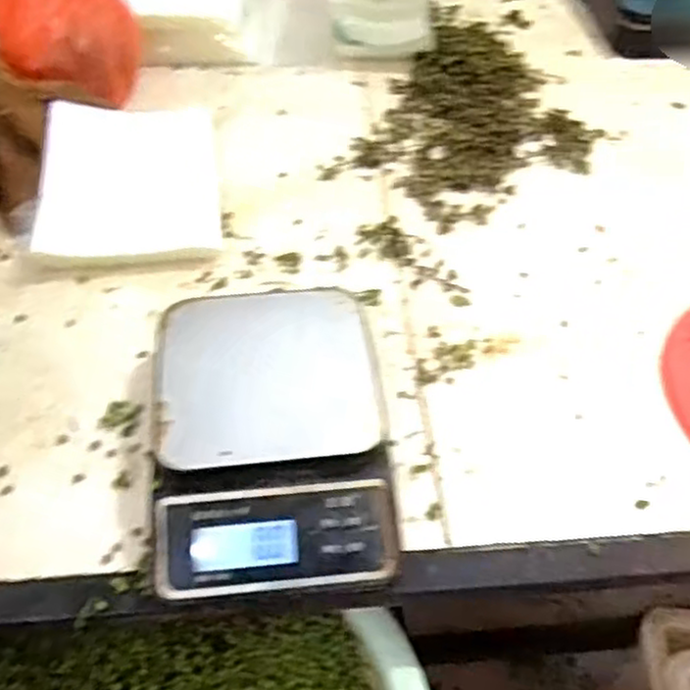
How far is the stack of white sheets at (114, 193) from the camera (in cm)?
67.6
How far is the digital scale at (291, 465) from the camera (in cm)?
49.1
